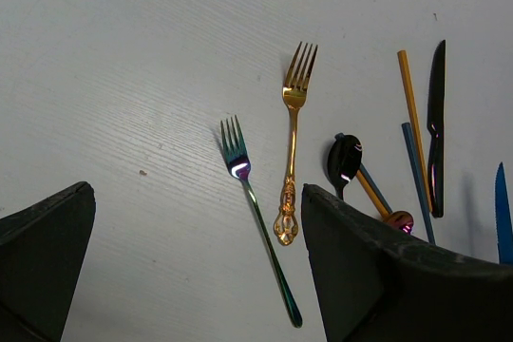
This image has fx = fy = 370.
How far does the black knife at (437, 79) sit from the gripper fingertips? Around 0.415 meters
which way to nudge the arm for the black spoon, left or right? Right
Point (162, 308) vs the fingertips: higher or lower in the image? Lower
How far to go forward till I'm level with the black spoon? Around 0.147 meters
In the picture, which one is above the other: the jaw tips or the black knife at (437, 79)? The black knife at (437, 79)
